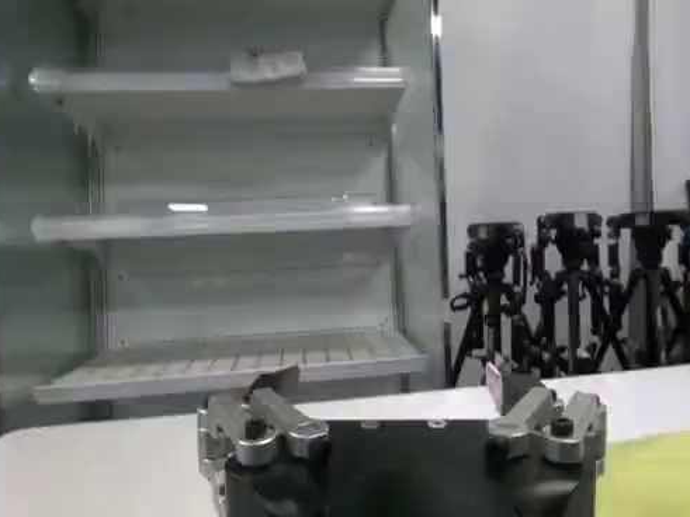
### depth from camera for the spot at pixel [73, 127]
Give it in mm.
Depth: 1352 mm.

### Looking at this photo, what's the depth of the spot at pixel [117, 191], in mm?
Around 1449 mm.

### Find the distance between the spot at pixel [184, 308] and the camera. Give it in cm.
144.3 cm from the camera.

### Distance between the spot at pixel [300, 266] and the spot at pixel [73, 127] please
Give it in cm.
Roughly 75.6 cm.

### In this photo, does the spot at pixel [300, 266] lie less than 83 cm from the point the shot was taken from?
No.

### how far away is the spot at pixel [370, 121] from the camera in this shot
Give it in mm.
It's 1514 mm away.

